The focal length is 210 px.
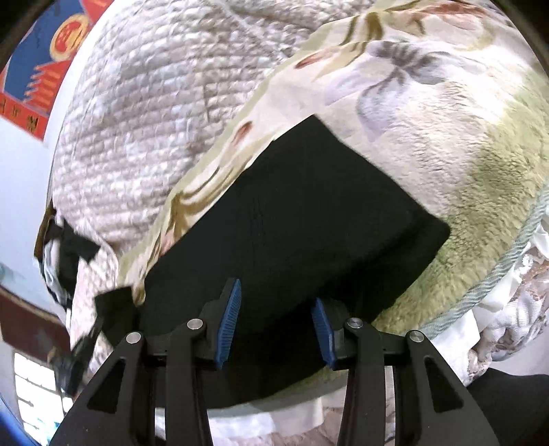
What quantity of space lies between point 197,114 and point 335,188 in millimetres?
421

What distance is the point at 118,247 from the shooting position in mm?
600

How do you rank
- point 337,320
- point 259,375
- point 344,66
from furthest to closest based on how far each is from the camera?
point 344,66 > point 259,375 > point 337,320

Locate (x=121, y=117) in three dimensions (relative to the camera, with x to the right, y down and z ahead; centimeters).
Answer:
(-38.5, -28.7, 37.8)

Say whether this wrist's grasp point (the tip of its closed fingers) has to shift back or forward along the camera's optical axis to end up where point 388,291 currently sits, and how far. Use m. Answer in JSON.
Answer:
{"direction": "back", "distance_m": 0.027}

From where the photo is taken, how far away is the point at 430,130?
105 millimetres

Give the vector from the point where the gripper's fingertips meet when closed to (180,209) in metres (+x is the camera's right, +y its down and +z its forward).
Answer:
(-0.189, -0.079, 0.272)

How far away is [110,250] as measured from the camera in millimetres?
576

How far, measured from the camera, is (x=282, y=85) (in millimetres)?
295

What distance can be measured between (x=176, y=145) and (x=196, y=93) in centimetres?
14.5

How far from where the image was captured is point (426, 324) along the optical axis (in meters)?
0.086

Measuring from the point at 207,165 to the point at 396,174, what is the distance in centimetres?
37.5

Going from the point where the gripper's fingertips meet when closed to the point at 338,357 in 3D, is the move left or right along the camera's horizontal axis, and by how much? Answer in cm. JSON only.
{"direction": "right", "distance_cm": 2.2}

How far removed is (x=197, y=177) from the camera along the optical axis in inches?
16.52

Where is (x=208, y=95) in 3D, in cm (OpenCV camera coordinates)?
(-14.8, -30.8, 39.6)

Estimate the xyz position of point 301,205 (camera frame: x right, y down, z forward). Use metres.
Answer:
(0.020, -0.018, 0.153)

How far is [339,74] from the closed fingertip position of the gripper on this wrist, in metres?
0.264

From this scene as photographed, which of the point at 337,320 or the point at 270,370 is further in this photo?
the point at 270,370

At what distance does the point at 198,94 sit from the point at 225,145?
6.07 inches

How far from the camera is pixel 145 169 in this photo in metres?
0.483

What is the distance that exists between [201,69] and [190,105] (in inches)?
3.51

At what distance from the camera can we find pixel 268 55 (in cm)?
36.8

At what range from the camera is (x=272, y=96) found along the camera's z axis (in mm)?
311

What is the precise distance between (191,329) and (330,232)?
95 millimetres

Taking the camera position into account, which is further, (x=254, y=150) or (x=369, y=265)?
(x=254, y=150)

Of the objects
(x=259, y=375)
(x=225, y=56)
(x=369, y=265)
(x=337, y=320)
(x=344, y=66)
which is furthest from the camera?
(x=225, y=56)

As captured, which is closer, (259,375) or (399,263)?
(399,263)
